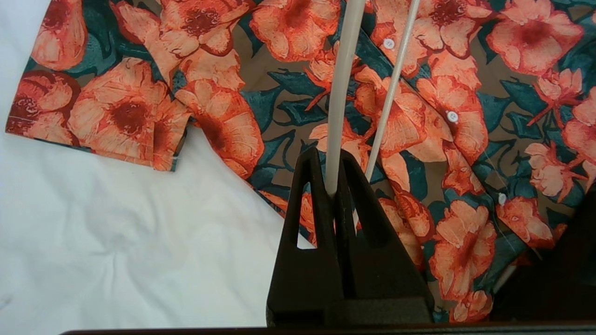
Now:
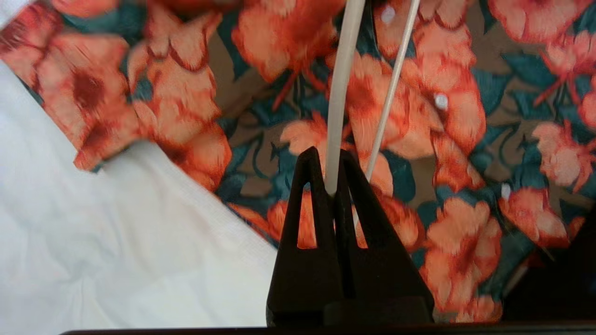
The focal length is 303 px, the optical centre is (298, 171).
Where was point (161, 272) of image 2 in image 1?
[192, 250]
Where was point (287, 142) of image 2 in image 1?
[315, 140]
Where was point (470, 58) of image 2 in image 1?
[475, 82]
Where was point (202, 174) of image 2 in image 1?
[236, 162]
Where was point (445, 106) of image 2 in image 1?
[455, 121]
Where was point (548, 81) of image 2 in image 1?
[539, 107]
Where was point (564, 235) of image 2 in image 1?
[550, 238]
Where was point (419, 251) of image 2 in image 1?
[430, 243]
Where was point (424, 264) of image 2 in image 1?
[433, 254]
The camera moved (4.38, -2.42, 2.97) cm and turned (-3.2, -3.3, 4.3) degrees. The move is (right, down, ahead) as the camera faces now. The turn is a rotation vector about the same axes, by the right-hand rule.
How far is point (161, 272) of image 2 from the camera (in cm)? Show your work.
Same point in image 1: (192, 250)
Lens distortion: small
Without the rotation = (192, 250) rotated by (3.2, 3.3, -4.3) degrees = (218, 238)
Parallax in x = 218 - 161 = 57 px
Pixels from centre = 218 - 298 = -80 px
Depth = (focal length × move right - pixels from centre × move ahead) / parallax = (303 × 4.38 - (-80) × 2.97) / 57 = (1327.14 - (-237.6)) / 57 = 1564.74 / 57 = 27.5 cm
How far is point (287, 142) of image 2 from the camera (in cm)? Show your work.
Same point in image 1: (315, 140)
Lens distortion: small
Without the rotation = (315, 140) rotated by (3.2, 3.3, -4.3) degrees = (330, 121)
Parallax in x = 330 - 287 = 43 px
Pixels from centre = 330 - 298 = 32 px
Depth = (focal length × move right - pixels from centre × move ahead) / parallax = (303 × 4.38 - 32 × 2.97) / 43 = (1327.14 - 95.04) / 43 = 1232.1 / 43 = 28.7 cm
